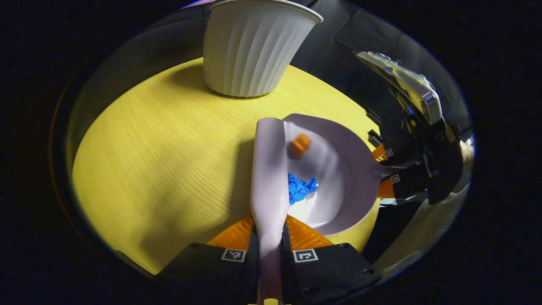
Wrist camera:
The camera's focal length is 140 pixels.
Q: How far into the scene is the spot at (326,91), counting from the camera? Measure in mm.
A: 396 millimeters
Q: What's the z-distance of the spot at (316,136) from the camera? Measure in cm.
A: 21.3 centimeters
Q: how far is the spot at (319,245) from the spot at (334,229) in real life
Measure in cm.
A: 9.1 centimeters
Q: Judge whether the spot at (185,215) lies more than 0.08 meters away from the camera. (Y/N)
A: Y
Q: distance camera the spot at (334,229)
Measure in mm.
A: 137 millimeters
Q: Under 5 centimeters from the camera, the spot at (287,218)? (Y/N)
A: N
